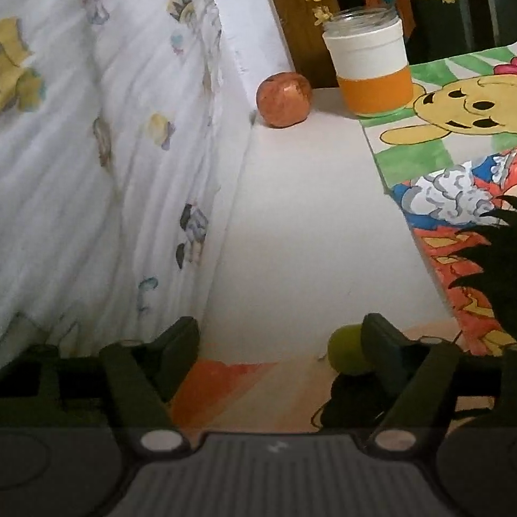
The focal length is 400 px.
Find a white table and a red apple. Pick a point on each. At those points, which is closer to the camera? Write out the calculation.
White table: pixel (318, 232), depth ≈ 27.2 cm
Red apple: pixel (283, 100), depth ≈ 41.9 cm
Depths: 27.2 < 41.9
Closer to the camera: white table
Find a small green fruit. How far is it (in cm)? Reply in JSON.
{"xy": [348, 349], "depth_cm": 16.4}
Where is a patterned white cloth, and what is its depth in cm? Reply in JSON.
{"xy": [6, 97], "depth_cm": 7.8}
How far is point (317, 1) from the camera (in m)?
0.359
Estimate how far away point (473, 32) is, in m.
1.993
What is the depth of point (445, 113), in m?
0.367
